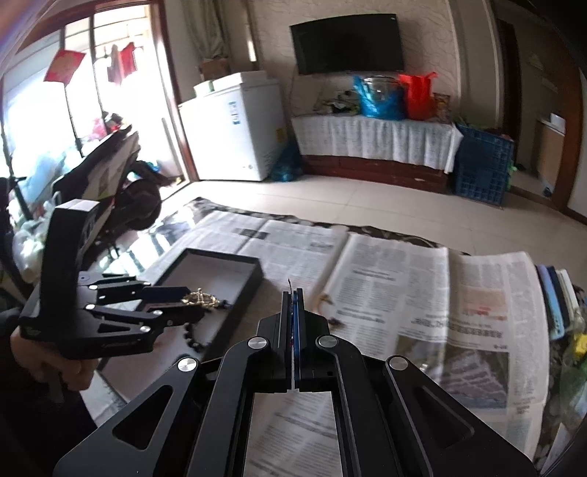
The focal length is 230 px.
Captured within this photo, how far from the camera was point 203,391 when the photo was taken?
0.199ft

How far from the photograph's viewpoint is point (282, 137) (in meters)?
1.897

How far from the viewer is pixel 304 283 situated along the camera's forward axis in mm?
349

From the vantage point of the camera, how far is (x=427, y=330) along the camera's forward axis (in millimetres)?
245

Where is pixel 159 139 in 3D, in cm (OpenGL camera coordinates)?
(-148.7, 114.8, -200.4)

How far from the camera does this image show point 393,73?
4.071ft

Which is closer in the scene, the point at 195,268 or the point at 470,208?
the point at 195,268

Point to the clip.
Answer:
(200, 299)

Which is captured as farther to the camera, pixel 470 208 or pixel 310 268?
pixel 470 208

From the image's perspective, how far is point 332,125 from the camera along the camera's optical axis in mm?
1431

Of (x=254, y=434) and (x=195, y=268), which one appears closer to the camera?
(x=254, y=434)

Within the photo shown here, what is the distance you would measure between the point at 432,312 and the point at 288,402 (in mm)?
223

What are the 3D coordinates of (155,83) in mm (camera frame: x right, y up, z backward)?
(-1400, 1607, -1533)

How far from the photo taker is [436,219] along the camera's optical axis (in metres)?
1.132

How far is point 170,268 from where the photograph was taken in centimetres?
37.1

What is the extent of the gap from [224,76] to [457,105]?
6.381ft

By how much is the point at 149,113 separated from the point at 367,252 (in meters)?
2.595

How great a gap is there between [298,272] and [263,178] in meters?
1.581
